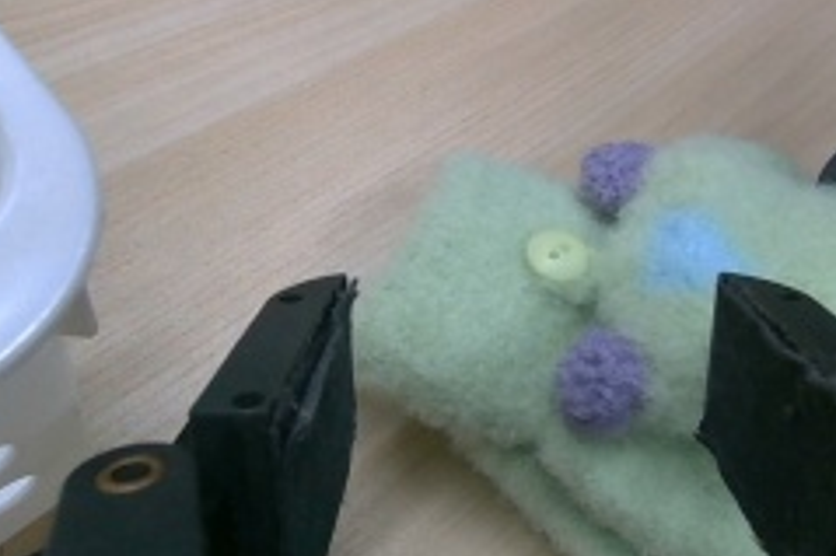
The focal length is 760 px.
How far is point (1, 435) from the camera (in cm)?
8.7
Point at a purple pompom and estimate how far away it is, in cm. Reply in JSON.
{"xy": [603, 368], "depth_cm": 12.5}
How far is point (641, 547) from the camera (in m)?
0.13
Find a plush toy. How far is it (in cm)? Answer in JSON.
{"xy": [533, 316], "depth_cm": 13.3}
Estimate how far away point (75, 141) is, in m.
0.06
